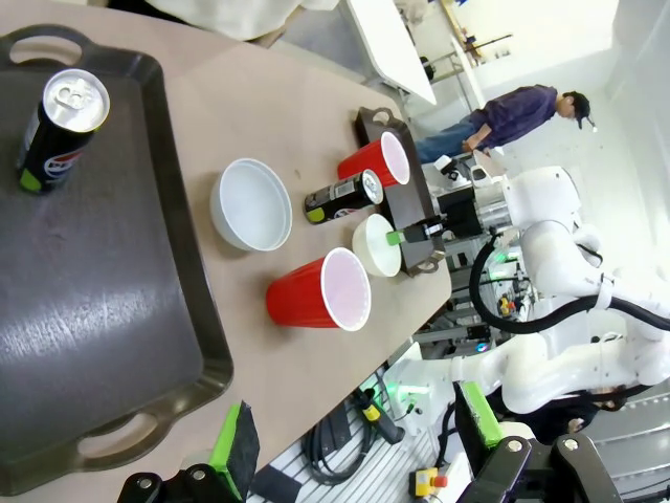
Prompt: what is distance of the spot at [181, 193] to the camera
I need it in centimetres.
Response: 37.6 cm

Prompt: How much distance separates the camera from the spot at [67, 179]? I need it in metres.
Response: 0.292 m

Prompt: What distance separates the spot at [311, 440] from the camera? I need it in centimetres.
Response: 67.1 cm

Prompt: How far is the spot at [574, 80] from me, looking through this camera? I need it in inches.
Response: 124.5 in

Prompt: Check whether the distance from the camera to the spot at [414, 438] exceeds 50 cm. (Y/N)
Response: Y

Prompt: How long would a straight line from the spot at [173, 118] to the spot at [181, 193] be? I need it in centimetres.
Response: 11.4 cm

